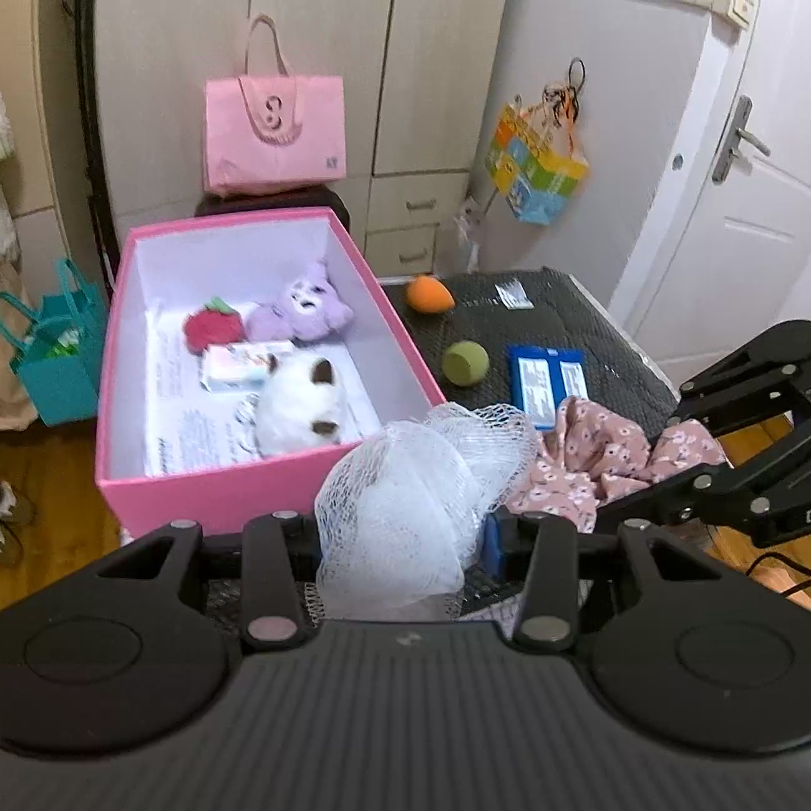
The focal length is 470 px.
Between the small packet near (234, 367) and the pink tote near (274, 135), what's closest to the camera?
the small packet
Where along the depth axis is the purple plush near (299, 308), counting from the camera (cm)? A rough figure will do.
42 cm
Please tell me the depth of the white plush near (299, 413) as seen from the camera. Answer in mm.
319 mm
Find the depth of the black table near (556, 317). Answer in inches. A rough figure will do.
22 in
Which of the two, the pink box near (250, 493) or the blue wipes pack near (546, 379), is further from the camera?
the blue wipes pack
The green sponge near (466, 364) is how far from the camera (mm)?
419 mm
